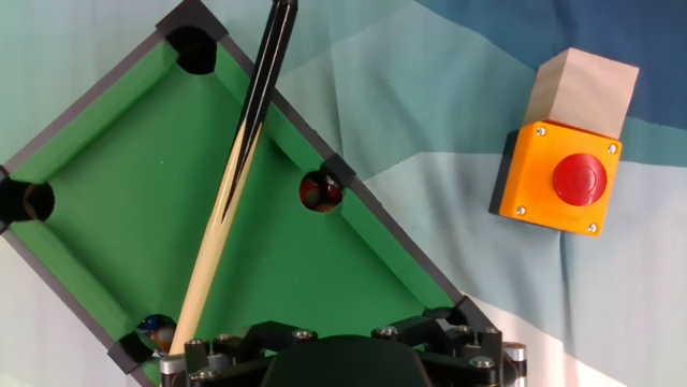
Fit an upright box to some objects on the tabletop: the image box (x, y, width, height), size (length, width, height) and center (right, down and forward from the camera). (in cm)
1. orange emergency stop button: [499, 121, 123, 115]; [7.8, 7.7, 8.4]; [17.4, -1.2, 40.2] cm
2. wooden block: [523, 48, 116, 91]; [6.5, 6.0, 5.8]; [19.6, -8.0, 41.5] cm

